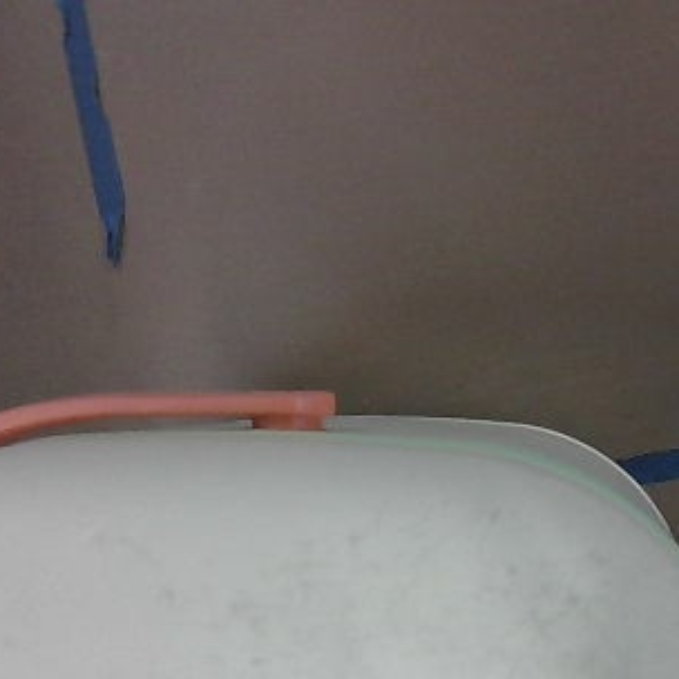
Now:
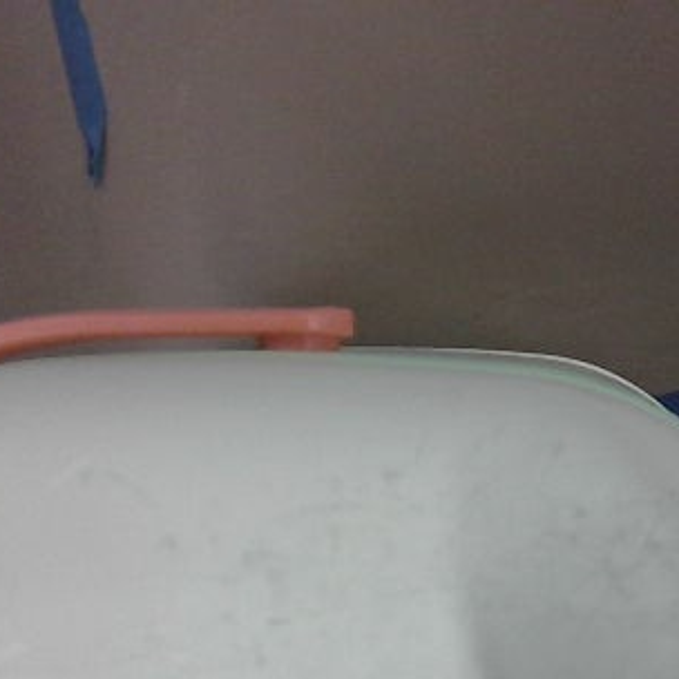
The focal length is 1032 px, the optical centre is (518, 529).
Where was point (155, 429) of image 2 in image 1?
[159, 500]
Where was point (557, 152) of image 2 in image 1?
[530, 240]
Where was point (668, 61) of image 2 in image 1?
[630, 159]
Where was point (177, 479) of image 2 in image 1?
[177, 541]
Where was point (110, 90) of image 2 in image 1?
[129, 183]
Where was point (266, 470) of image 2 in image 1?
[251, 534]
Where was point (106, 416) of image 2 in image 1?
[118, 488]
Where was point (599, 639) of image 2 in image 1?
[528, 678]
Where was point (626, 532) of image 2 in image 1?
[550, 588]
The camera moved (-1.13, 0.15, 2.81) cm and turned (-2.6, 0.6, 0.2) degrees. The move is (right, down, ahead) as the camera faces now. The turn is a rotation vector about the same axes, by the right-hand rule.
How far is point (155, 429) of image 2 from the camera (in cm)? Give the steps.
Match in image 1: (159, 500)
Lens distortion: small
Corrected for the turn = (159, 500) rotated by (2.6, -0.6, -0.2) degrees = (146, 454)
Parallax in y = 454 - 429 = 25 px
Pixels from centre = 454 - 529 = -75 px
Depth = (focal length * move down - pixels from centre * move ahead) / parallax = (1032 * 0.15 - (-75) * 2.81) / 25 = (154.8 - (-210.75)) / 25 = 365.55 / 25 = 14.6 cm
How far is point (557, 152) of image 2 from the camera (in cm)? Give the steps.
Match in image 1: (530, 240)
Lens distortion: small
Corrected for the turn = (530, 240) rotated by (2.6, -0.6, -0.2) degrees = (518, 189)
Parallax in x = 518 - 557 = -39 px
Pixels from centre = 518 - 518 = 0 px
Depth = (focal length * move right - pixels from centre * move ahead) / parallax = (1032 * (-1.13) - 0 * 2.81) / (-39) = (-1166.16 - 0) / (-39) = -1166.16 / (-39) = 29.9 cm
